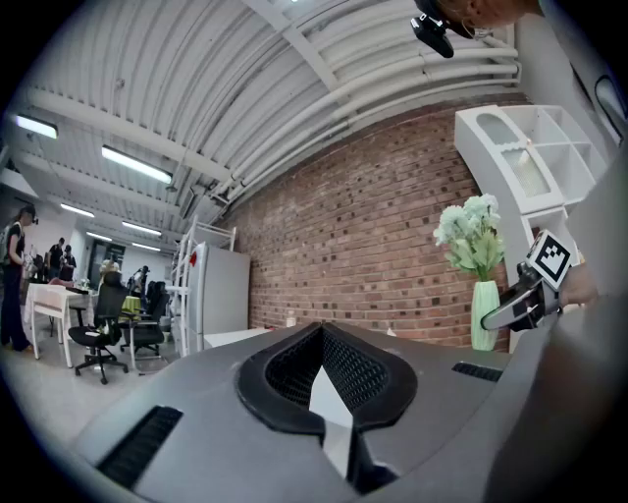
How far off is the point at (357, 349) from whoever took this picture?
0.2 ft
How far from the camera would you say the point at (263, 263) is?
5.1 ft
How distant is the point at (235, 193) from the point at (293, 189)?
3.6 ft
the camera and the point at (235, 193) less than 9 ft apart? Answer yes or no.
Yes
